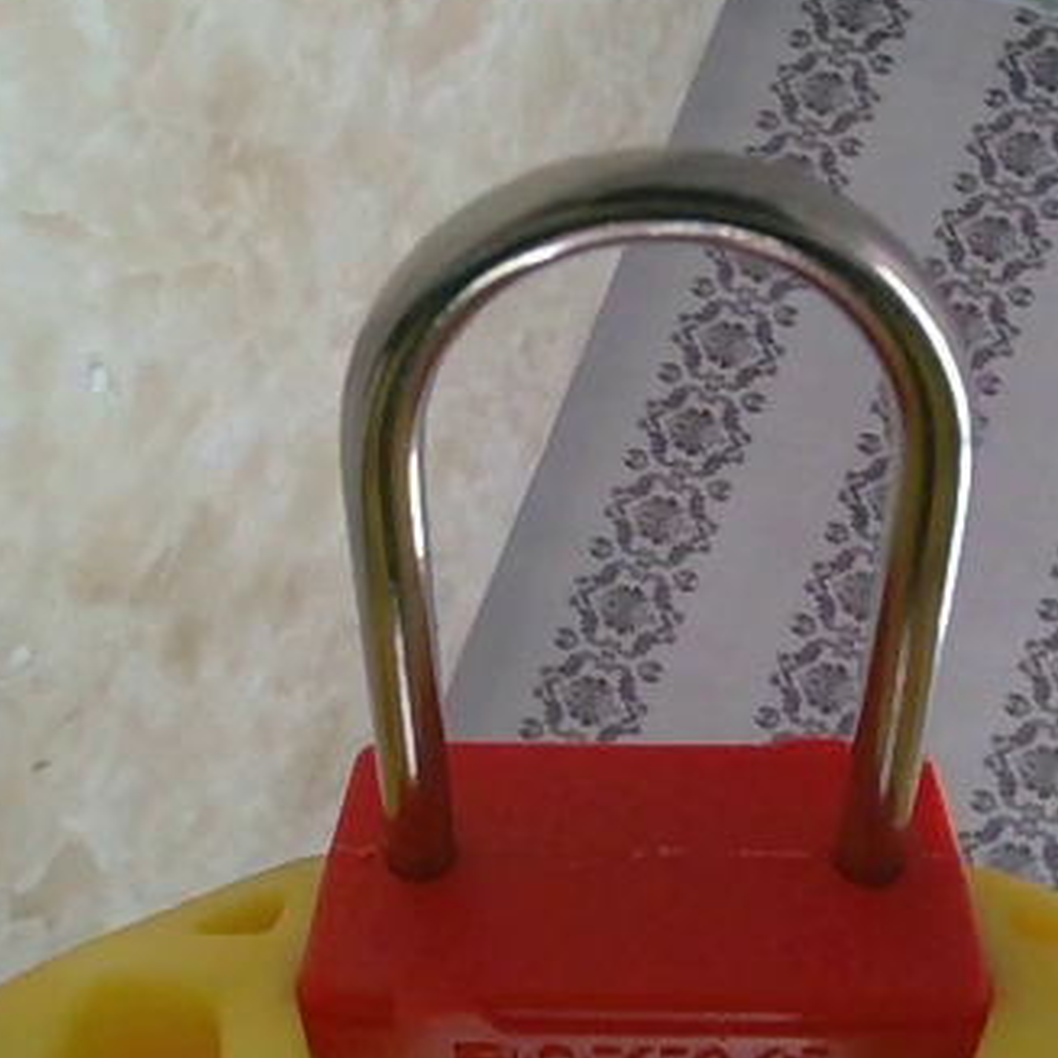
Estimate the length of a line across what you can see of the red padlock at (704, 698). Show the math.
Physical size ≈ 3.2 cm
Opposite edges: (373, 698), (926, 698)
Apparent size = 926 − 373 = 553 px
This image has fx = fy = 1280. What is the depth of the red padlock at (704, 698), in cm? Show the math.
Depth = focal length × physical size ÷ apparent size = 1280 × 3.2 ÷ 553 = 7.4 cm
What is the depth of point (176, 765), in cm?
42.6
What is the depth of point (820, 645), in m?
0.771
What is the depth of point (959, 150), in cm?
80.9
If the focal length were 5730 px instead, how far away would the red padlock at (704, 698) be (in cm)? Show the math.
Depth = focal length × physical size ÷ apparent size = 5730 × 3.2 ÷ 553 = 33.2 cm
